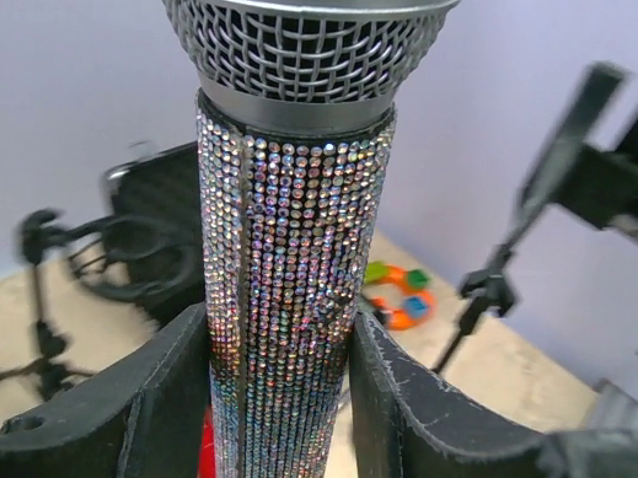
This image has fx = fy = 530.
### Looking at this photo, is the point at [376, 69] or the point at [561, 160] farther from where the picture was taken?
The point at [561, 160] sits farther back.

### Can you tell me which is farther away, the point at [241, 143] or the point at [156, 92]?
The point at [156, 92].

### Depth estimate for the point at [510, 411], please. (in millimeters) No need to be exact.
Close to 776 millimetres.

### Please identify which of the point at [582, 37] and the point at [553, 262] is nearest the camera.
It's the point at [582, 37].

